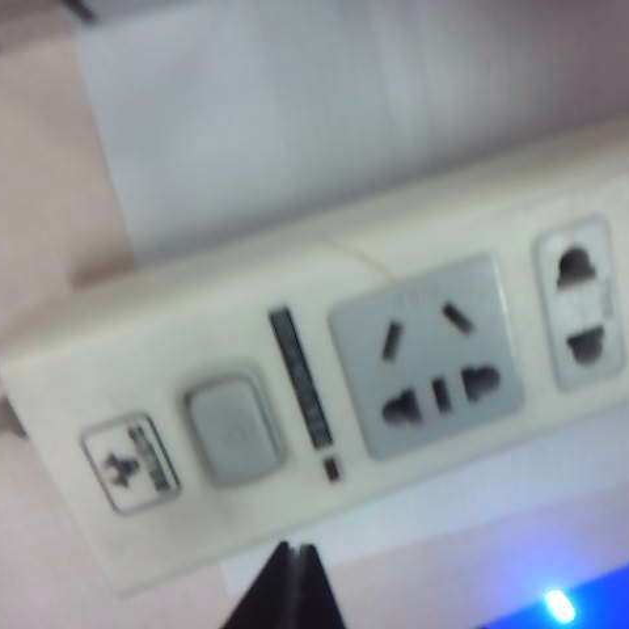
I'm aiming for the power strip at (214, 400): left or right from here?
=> left
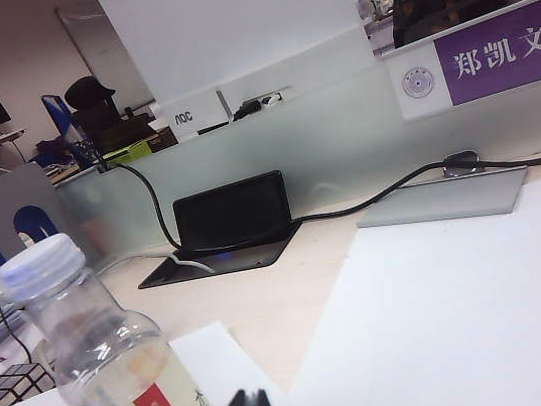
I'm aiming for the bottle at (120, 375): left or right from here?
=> left
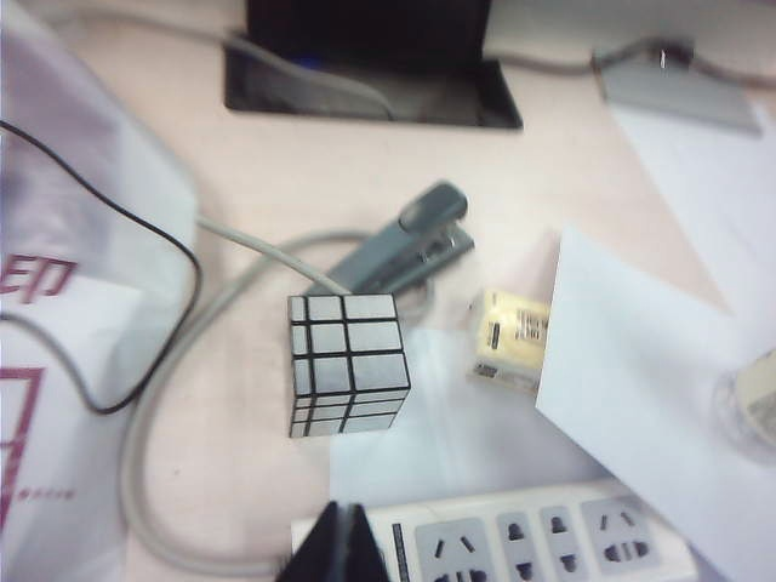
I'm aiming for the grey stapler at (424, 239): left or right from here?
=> right
